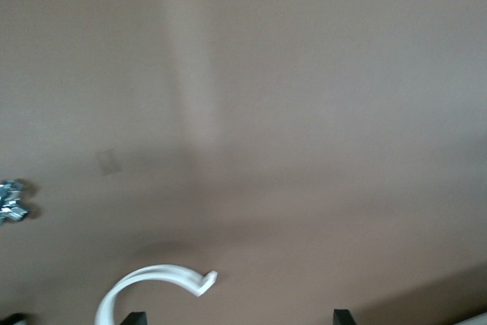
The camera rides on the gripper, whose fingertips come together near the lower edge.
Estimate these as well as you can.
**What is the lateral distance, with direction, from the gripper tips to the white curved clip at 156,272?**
Should be 12.7 cm left.

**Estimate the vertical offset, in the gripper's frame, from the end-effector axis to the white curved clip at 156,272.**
You'd move 5.7 cm down.

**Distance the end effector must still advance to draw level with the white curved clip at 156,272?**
Estimated 24.1 cm.

